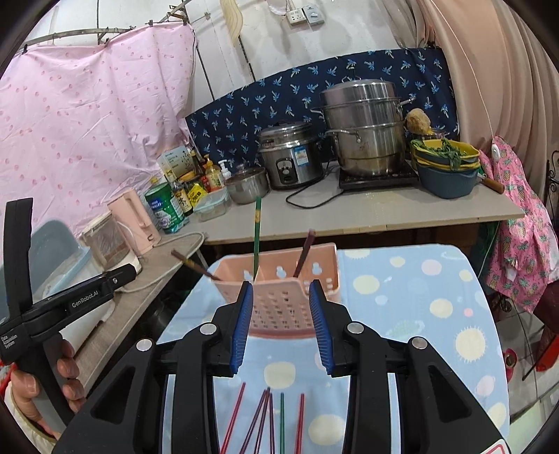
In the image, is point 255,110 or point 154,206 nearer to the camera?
point 154,206

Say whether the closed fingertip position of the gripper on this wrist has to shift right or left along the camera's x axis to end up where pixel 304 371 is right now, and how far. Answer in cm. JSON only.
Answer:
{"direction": "right", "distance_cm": 3.5}

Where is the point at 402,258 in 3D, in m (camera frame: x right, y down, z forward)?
(0.271, 0.054, 0.428)

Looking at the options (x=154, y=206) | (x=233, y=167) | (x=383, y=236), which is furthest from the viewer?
(x=233, y=167)

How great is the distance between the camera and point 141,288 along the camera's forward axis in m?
0.506

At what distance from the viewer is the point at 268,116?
983mm

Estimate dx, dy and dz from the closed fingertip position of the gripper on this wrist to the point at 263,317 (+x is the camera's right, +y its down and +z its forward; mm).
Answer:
(-29, 97, 203)

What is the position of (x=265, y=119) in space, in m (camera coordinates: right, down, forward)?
(-0.078, -0.589, 0.995)

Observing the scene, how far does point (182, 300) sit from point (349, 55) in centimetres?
126.5

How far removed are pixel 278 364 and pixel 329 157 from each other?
99.5 cm

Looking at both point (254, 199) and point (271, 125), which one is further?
point (271, 125)

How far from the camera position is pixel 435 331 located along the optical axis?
26.3 cm

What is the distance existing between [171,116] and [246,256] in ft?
3.494

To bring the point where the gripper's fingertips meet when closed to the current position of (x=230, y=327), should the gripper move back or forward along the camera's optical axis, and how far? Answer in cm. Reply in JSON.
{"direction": "back", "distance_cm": 4.7}

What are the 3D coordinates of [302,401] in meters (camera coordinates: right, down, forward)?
(0.031, 0.241, 0.242)

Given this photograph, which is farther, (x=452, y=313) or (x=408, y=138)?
(x=408, y=138)

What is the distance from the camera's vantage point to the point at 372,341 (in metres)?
0.067

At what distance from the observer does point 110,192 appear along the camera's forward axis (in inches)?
27.52

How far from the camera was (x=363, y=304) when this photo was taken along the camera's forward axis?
1.207ft

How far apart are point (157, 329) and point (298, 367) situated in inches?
21.88

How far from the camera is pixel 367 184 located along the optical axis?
66.7 cm

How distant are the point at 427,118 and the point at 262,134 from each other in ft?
2.184

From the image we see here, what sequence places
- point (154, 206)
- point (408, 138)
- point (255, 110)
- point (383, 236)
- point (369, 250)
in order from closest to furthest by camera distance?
point (369, 250) → point (383, 236) → point (408, 138) → point (154, 206) → point (255, 110)

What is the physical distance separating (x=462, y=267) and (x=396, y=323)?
209mm

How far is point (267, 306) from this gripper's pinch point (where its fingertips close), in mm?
200

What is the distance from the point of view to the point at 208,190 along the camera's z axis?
106.9 centimetres

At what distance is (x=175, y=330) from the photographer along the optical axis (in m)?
0.417
